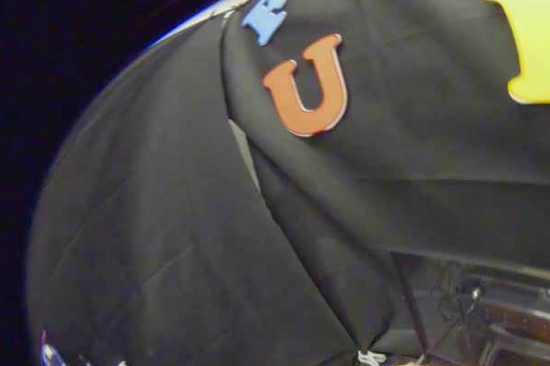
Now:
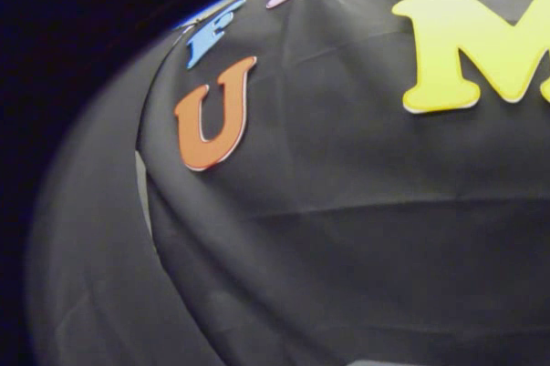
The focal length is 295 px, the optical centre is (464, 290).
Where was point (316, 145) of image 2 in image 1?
[426, 120]
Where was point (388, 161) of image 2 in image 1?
[499, 143]
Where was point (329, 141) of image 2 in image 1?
[439, 118]
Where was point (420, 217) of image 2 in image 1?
[529, 197]
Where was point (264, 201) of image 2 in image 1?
[375, 167]
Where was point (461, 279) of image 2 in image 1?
out of view
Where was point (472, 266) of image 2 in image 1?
out of view
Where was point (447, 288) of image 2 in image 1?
[546, 263]
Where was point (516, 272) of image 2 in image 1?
out of view
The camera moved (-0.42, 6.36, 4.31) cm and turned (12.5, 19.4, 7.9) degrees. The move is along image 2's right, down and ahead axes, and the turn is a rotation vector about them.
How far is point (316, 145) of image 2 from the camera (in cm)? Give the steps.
In image 1: (426, 120)
Lens distortion: too large to triangulate
Estimated depth ≈ 40.8 cm
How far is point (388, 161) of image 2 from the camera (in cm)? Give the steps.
In image 1: (499, 143)
Lens distortion: too large to triangulate
Estimated depth ≈ 42.3 cm
